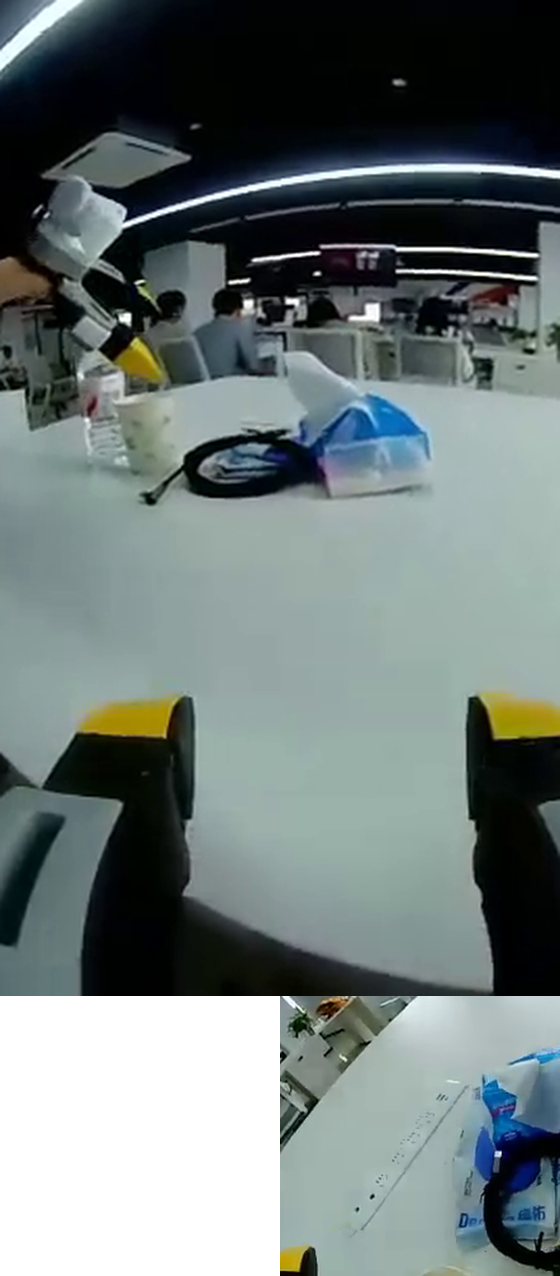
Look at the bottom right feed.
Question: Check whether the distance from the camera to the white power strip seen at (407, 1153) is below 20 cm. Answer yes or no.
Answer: no

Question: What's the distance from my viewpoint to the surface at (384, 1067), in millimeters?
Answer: ~719 mm

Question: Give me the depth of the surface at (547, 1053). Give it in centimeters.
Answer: ~24.8 cm

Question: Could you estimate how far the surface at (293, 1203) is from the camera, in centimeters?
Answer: ~58.7 cm

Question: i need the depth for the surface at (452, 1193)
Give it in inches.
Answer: ~12.9 in

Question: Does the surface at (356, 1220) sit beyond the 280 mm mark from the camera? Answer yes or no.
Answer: yes

